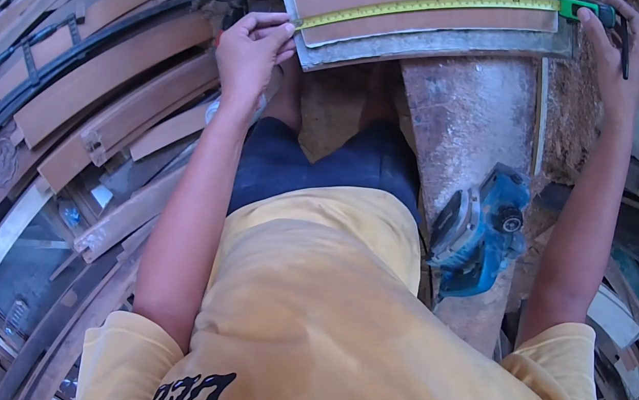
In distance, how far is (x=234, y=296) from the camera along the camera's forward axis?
0.957 ft

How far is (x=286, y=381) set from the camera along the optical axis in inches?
7.32

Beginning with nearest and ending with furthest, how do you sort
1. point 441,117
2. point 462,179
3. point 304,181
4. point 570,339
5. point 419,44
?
point 570,339 < point 419,44 < point 441,117 < point 462,179 < point 304,181

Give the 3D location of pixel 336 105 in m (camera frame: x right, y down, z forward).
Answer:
(0.062, -0.382, 1.249)

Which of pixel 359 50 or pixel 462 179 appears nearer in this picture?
pixel 359 50

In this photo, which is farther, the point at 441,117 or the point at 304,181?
the point at 304,181

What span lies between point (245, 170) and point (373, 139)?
286mm

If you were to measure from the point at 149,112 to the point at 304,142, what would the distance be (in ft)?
2.221

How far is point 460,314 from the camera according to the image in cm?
76.3

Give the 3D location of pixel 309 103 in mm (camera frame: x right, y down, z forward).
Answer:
(-44, -397, 1267)

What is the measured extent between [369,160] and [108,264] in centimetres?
121.0

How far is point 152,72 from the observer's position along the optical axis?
0.993 metres

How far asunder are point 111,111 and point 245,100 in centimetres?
89.5

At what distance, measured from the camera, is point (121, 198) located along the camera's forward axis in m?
1.125

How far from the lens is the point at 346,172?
55.9 cm

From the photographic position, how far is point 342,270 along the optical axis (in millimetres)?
301

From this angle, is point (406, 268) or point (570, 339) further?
point (406, 268)

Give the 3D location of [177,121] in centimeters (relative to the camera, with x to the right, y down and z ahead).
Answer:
(-56.9, -31.3, 114.9)

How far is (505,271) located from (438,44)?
1.810 feet

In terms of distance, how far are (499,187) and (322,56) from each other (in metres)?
0.342

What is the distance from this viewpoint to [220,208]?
35.4 centimetres

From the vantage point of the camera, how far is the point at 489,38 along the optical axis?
1.098 feet

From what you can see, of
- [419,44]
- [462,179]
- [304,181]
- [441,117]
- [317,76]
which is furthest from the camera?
[317,76]
